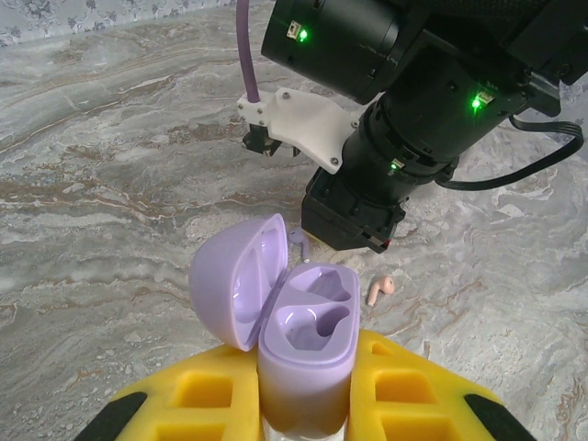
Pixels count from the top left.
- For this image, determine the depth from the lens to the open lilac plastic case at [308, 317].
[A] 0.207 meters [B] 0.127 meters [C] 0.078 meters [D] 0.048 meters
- C
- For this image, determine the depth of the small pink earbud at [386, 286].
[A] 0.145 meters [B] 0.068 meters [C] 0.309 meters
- C
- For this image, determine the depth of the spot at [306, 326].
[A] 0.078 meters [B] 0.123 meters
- A
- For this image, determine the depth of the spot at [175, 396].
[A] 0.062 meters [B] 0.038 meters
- A
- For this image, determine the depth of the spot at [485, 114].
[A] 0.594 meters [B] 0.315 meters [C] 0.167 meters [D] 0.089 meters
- C
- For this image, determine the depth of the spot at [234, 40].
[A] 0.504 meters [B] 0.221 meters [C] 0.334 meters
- A
